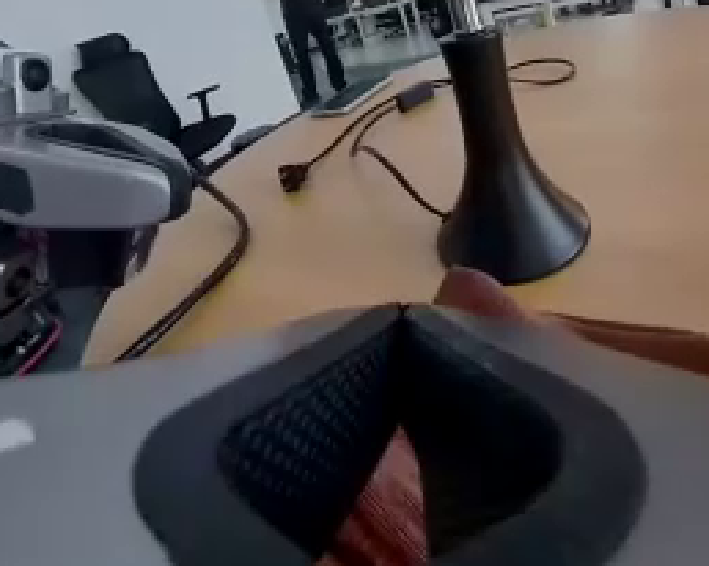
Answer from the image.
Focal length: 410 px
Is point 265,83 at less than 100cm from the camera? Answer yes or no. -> no
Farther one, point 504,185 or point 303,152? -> point 303,152
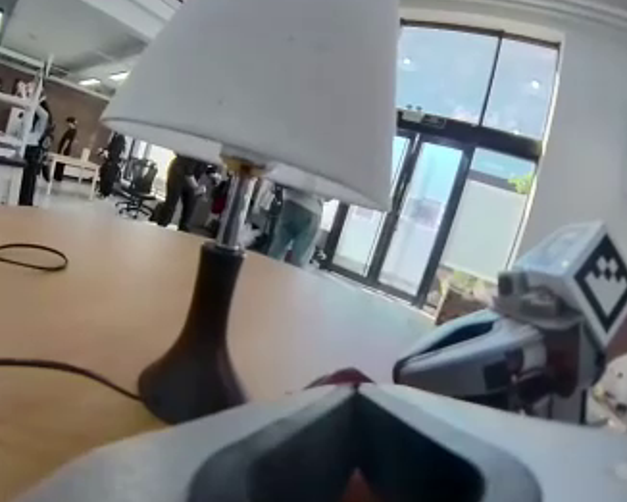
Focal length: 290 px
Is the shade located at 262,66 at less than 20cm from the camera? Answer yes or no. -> yes
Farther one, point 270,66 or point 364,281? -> point 364,281
